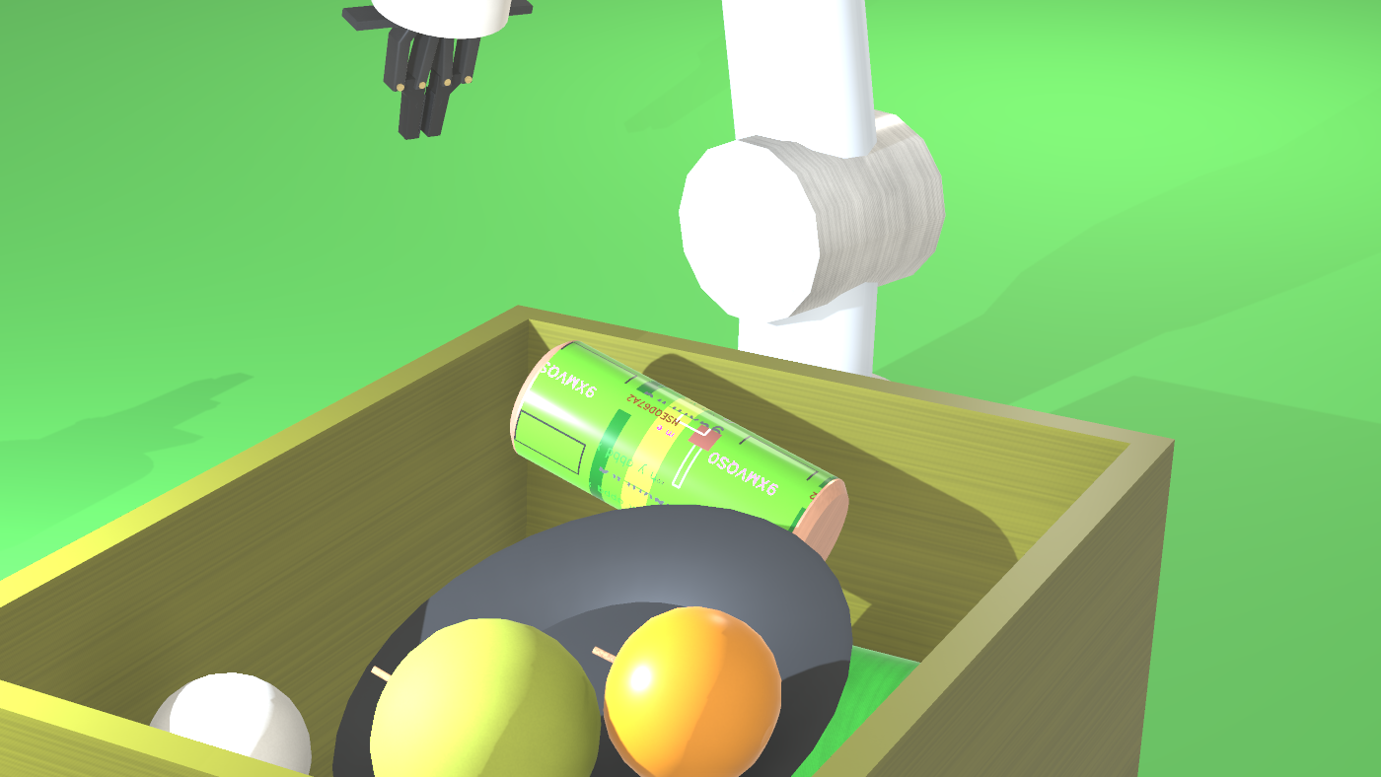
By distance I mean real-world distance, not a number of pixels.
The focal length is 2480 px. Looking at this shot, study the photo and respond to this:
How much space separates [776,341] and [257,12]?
3.998 feet

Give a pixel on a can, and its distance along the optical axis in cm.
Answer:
(664, 448), 97.8 cm

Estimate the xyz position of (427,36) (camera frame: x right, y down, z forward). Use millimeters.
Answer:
(-159, -213, 1501)

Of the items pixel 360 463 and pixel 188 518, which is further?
pixel 360 463

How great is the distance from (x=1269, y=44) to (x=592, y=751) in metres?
1.76

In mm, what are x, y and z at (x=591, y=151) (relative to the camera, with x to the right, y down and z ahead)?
(-79, -189, 1976)

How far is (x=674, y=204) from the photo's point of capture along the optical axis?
184.6cm

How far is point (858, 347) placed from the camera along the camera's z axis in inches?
52.82

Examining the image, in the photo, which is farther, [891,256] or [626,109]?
[626,109]

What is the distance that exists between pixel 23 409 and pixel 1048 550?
29.47 inches

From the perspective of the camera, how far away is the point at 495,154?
195.9 cm

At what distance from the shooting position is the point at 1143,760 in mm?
1080

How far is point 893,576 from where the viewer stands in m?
1.04

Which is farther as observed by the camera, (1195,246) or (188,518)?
(1195,246)

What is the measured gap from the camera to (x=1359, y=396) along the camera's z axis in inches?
59.54

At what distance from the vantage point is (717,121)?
2.08 metres

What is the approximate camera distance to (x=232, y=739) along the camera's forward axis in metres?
0.82

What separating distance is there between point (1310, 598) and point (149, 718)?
615mm
